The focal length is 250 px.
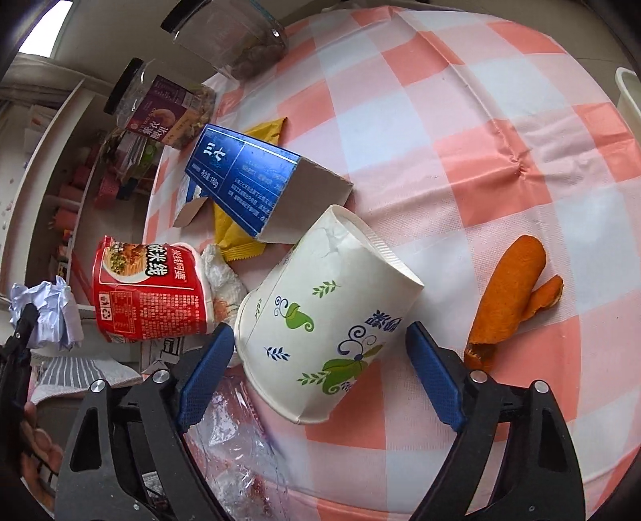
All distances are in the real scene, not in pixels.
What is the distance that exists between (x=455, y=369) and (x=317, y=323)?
0.054m

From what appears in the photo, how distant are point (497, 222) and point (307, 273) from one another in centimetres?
9.5

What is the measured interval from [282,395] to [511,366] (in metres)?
0.108

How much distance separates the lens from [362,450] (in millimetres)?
114

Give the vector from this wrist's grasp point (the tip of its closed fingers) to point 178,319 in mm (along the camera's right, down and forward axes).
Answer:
(-91, 0, 6)

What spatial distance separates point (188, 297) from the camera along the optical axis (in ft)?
0.473

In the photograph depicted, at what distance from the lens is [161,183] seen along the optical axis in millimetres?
371

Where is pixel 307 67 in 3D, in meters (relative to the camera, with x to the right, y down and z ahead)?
(-0.013, -0.198, 0.195)

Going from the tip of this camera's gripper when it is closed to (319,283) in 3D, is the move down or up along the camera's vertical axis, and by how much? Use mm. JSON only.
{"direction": "up", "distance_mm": 29}

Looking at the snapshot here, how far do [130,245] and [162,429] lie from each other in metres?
0.146

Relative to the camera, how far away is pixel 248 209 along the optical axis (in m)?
0.107

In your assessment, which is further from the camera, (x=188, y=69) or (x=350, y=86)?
(x=188, y=69)

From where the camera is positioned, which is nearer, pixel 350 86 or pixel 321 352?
pixel 321 352

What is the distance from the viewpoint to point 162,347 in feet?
0.501

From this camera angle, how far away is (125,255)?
13.1cm

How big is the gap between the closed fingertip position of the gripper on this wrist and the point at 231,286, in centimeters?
8.3

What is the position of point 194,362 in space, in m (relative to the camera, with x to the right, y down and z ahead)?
(-0.047, 0.038, 0.079)

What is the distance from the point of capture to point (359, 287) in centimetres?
8.2

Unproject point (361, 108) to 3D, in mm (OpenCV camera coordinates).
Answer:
(29, -111, 153)

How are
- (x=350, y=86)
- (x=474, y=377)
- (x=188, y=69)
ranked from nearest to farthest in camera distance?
(x=474, y=377) → (x=350, y=86) → (x=188, y=69)

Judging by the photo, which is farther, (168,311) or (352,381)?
(168,311)

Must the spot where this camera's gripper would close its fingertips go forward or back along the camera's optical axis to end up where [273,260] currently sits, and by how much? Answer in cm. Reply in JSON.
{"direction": "forward", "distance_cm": 4.5}

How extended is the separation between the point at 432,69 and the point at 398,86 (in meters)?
0.031

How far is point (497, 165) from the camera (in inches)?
3.85

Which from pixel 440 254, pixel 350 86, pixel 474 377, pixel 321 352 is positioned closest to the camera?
pixel 474 377

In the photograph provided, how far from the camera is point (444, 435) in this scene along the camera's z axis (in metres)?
0.093

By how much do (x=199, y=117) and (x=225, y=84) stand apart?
78 mm
